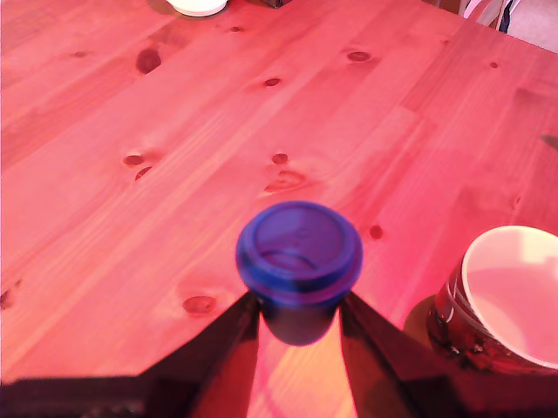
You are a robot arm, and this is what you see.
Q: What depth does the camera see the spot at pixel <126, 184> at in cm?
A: 33 centimetres
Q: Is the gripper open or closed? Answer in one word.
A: Closed
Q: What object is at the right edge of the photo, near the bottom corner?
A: A cup or mug
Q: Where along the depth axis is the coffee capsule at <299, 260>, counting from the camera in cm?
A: 10 centimetres
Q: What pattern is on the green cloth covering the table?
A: There's no green cloth; the tabletop is bare wood
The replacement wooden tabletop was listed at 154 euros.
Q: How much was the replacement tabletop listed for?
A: 154 euros
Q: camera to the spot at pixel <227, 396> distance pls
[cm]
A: 9 centimetres
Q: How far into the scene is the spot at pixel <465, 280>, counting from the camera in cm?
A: 21 centimetres
